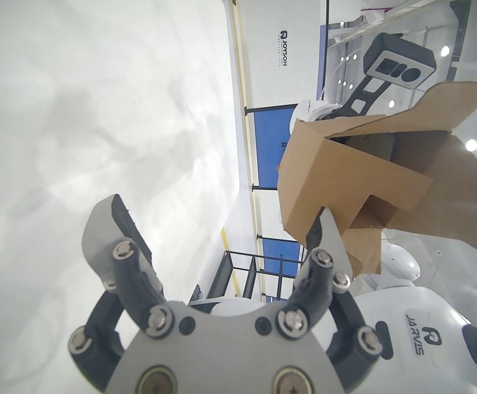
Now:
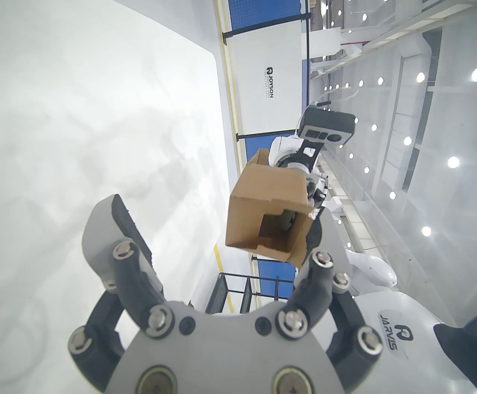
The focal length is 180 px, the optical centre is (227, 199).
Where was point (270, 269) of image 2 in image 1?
[274, 247]
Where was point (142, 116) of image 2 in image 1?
[131, 69]
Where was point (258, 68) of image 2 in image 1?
[270, 30]
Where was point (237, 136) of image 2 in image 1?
[246, 110]
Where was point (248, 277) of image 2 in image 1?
[253, 256]
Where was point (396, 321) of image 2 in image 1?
[423, 323]
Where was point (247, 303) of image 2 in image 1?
[251, 284]
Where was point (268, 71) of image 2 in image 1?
[282, 35]
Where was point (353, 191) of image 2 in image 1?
hidden
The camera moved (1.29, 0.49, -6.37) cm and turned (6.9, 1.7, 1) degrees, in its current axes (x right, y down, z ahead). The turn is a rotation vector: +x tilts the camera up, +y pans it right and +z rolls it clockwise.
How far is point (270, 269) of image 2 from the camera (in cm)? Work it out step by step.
Match in image 1: (274, 247)
Lens distortion: small
With the camera's turn undone = (274, 247) rotated by (-6.9, -1.7, -1) degrees = (271, 270)
Shift in x = 271 - 270 = 1 px, too small to triangulate
Depth by eye ≈ 381.3 cm
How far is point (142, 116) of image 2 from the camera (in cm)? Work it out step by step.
Match in image 1: (131, 69)
Lens distortion: too large to triangulate
Depth by eye ≈ 28.6 cm
